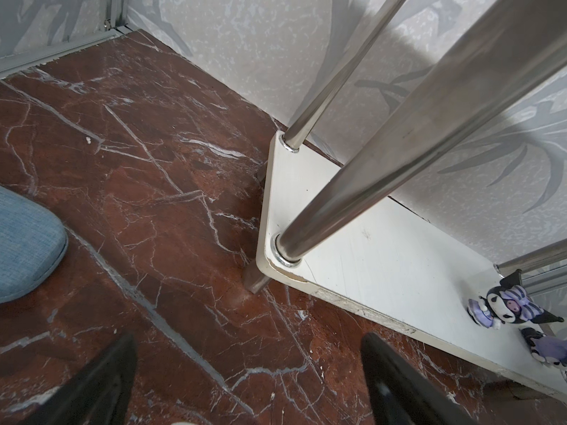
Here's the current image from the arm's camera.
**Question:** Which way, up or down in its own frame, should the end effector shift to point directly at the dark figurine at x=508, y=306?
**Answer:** It's down in the gripper's frame.

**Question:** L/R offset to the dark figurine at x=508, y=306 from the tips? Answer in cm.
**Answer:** 28.8 centimetres to the right, approximately.

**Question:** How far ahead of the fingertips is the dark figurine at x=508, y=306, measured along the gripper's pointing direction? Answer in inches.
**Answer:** About 5.0 inches.

